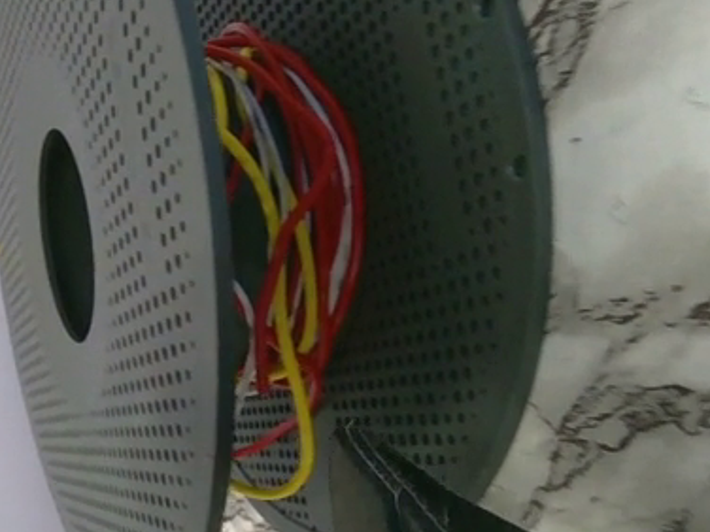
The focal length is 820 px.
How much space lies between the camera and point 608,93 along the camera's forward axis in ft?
0.474

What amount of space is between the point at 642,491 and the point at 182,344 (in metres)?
0.081

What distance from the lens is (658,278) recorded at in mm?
140

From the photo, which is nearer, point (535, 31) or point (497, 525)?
point (497, 525)

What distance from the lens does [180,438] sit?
0.138m

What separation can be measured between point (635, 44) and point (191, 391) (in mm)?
88

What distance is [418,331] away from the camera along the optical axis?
0.603 ft

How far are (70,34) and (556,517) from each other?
0.451ft

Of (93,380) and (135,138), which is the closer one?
(135,138)

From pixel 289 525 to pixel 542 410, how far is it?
116mm

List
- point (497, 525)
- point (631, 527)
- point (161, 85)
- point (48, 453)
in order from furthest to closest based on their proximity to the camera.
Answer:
point (48, 453) > point (631, 527) > point (161, 85) > point (497, 525)

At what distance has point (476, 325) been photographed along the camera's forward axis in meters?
0.170

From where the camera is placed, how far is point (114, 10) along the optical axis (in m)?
0.141

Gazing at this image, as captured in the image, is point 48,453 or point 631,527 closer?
point 631,527

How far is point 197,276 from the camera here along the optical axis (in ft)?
0.406

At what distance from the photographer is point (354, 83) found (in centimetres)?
19.6

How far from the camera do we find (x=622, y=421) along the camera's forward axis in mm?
147

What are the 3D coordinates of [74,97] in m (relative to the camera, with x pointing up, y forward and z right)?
(0.037, 0.172, -0.060)

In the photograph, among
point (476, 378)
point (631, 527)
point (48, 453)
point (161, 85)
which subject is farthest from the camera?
point (48, 453)

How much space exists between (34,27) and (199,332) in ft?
0.353

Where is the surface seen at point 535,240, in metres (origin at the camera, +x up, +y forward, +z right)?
(0.004, 0.154, 0.031)

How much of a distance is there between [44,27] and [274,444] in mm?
134

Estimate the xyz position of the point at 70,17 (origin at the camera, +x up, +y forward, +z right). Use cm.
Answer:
(5.1, 16.6, -5.9)
